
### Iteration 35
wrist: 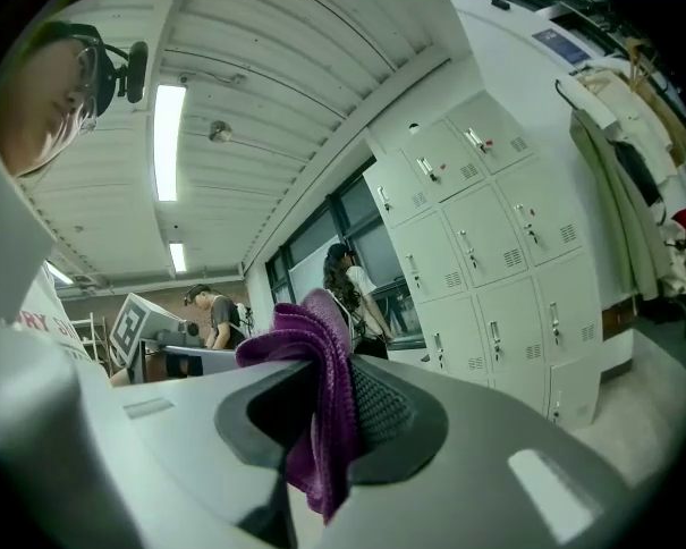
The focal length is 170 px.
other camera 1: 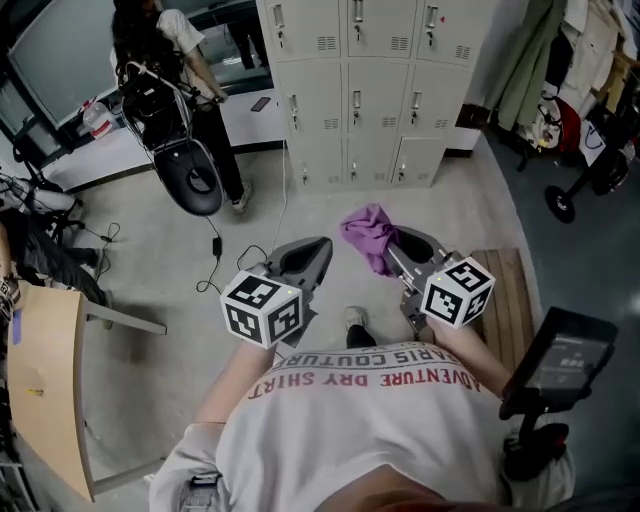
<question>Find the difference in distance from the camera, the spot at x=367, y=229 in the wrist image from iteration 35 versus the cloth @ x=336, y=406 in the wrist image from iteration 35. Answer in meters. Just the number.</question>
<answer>1.94</answer>
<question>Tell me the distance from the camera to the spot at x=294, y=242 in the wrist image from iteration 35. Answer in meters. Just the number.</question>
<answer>3.21</answer>

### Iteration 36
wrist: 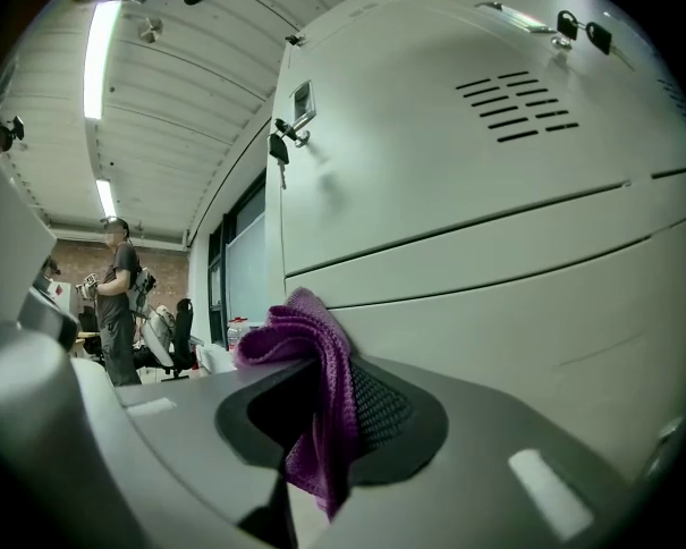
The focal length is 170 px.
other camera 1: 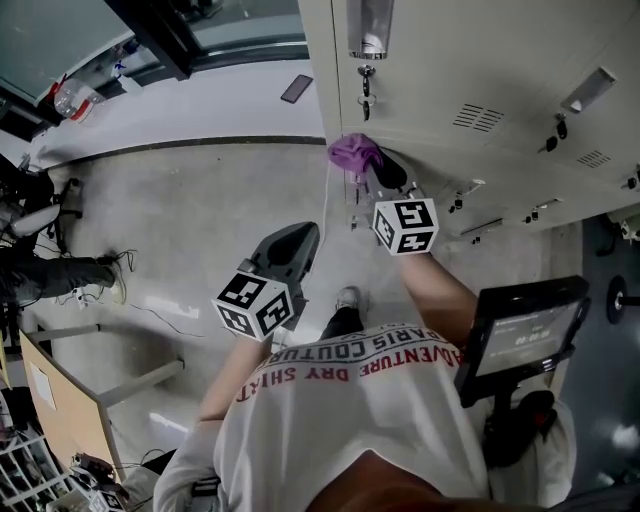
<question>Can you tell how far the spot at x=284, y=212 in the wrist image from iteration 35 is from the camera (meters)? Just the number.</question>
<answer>2.54</answer>
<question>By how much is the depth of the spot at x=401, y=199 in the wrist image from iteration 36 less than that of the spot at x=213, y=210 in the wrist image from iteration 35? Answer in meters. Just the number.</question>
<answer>2.01</answer>

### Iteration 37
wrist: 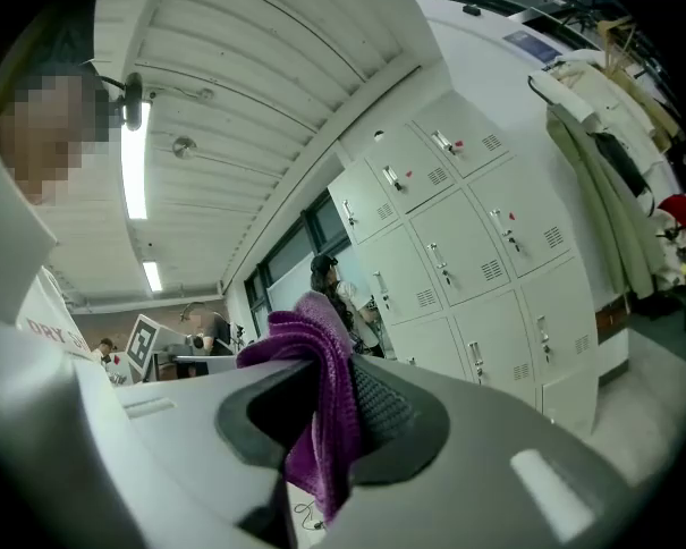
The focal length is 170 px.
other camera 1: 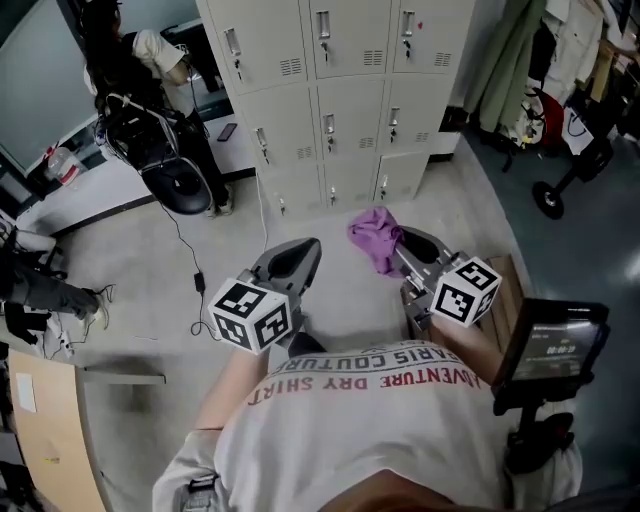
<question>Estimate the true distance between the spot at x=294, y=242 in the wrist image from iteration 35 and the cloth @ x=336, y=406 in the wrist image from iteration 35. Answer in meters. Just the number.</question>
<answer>3.33</answer>
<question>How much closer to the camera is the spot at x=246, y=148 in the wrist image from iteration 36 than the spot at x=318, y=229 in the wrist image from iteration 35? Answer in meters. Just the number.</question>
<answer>1.23</answer>
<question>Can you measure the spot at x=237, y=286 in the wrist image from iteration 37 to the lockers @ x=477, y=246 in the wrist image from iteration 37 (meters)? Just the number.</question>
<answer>4.17</answer>
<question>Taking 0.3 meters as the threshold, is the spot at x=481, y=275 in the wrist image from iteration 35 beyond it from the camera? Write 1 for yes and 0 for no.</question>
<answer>1</answer>
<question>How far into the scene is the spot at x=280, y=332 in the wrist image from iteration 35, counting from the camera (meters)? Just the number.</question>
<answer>0.10</answer>
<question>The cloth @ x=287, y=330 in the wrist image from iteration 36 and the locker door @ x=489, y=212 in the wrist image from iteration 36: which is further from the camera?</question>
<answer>cloth</answer>
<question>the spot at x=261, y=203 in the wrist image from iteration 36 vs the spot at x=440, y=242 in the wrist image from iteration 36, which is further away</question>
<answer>spot at x=261, y=203 in the wrist image from iteration 36</answer>
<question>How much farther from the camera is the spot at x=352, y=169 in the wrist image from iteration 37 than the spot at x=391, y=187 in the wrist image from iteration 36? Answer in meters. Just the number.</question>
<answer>0.77</answer>
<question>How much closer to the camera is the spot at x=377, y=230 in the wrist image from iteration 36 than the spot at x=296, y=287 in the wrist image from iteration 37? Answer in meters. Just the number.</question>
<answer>2.52</answer>
